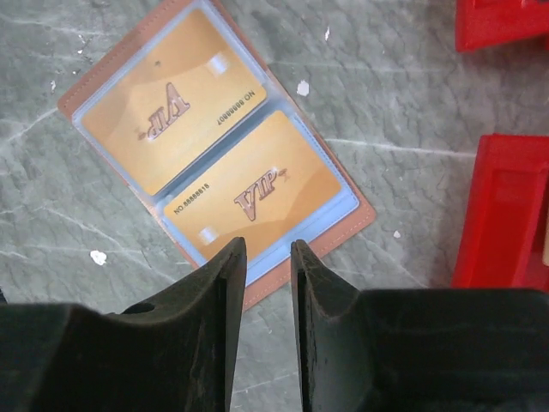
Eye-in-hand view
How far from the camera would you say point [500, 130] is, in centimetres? 18.0
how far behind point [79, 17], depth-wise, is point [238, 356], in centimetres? 3.5
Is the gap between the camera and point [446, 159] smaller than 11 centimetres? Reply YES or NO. NO
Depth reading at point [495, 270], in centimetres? 15.6
